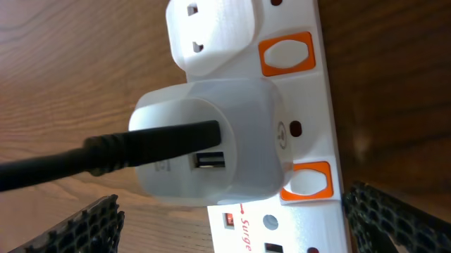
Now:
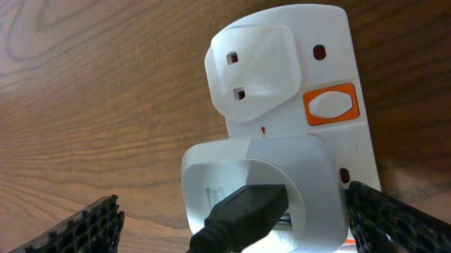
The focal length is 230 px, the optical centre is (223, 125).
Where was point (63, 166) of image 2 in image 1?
[46, 138]
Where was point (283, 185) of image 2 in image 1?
[216, 121]
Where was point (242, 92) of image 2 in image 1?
[202, 45]
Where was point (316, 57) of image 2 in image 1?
[272, 3]
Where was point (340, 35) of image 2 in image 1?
out of view
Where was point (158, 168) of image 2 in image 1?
hidden
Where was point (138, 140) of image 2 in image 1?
[114, 108]
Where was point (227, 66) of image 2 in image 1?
[188, 17]
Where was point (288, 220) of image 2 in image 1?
[222, 162]
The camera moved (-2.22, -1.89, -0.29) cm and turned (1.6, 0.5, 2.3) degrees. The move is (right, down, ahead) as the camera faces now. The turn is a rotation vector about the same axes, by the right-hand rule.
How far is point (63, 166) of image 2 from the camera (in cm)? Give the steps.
Match in image 1: (46, 138)
Lens distortion: small
With the camera's turn undone = (46, 138) rotated by (-1.6, -0.5, -2.3) degrees = (43, 152)
Parallax in x = 43 - 63 = -20 px
Pixels from centre = 43 - 223 = -180 px
Depth = (focal length * move right - pixels from centre * move ahead) / parallax = (230 * (-2.22) - (-180) * (-0.29)) / (-20) = (-510.6 - 52.2) / (-20) = -562.8 / (-20) = 28.1 cm
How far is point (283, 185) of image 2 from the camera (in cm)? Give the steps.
Match in image 1: (216, 121)
Lens distortion: small
With the camera's turn undone = (216, 121) rotated by (-1.6, -0.5, -2.3) degrees = (214, 128)
Parallax in x = 214 - 283 = -69 px
Pixels from centre = 214 - 223 = -9 px
Depth = (focal length * move right - pixels from centre * move ahead) / parallax = (230 * (-2.22) - (-9) * (-0.29)) / (-69) = (-510.6 - 2.61) / (-69) = -513.21 / (-69) = 7.4 cm
